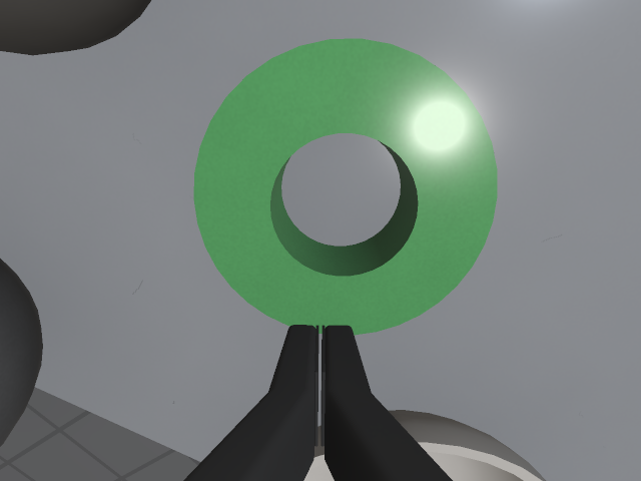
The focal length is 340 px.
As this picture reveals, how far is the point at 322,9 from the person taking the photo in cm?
7.7

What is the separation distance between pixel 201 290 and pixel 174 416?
54mm

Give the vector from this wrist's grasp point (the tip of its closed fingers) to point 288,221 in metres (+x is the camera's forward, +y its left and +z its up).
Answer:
(0.008, 0.008, 0.034)

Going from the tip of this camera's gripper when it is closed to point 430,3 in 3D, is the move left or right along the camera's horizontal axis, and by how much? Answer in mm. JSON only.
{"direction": "right", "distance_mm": 25}

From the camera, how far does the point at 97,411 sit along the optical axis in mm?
122

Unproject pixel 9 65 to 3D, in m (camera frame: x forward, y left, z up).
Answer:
(0.082, 0.075, 0.042)

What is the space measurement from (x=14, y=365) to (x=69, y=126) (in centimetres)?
5.8

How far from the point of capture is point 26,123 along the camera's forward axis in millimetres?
87

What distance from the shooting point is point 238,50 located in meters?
0.080

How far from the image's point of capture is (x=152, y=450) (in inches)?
5.07

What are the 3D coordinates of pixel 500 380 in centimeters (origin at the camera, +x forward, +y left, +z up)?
(11.3, -6.0, -4.7)

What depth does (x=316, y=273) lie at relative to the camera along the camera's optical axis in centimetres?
7.9

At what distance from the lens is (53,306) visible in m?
0.106

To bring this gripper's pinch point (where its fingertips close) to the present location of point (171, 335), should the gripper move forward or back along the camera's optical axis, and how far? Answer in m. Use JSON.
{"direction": "forward", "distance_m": 0.026}

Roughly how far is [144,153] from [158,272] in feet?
0.113

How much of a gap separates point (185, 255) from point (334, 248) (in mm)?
43

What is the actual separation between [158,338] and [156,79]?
7.7cm

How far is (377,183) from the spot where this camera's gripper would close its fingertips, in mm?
47

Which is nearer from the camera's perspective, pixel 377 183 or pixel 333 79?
pixel 333 79

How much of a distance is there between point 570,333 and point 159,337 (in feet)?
0.427

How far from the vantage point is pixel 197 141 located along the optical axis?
88 millimetres

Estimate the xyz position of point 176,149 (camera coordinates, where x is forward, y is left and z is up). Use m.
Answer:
(0.089, 0.038, 0.024)

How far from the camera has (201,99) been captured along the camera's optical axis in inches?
3.31

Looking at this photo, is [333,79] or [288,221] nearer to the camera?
[333,79]
